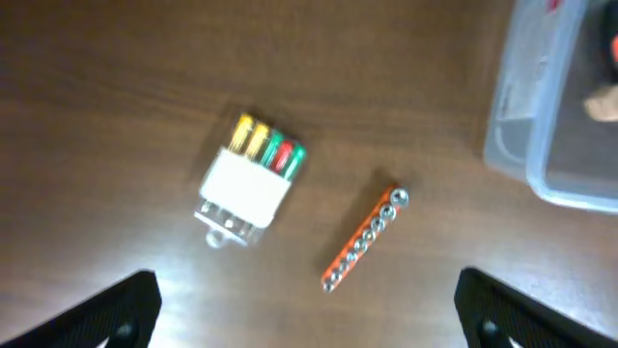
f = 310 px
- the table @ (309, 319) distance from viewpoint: 12.6in
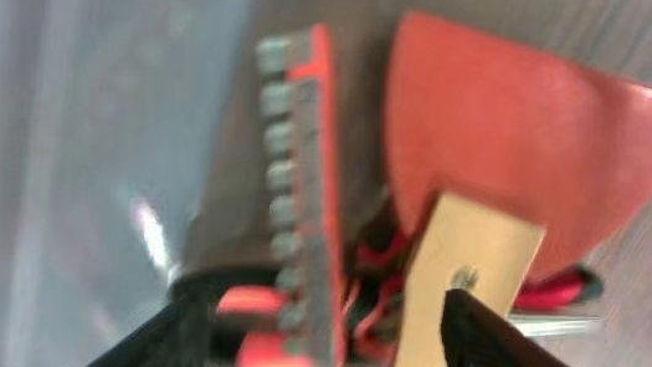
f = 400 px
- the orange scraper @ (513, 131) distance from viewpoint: 4.7in
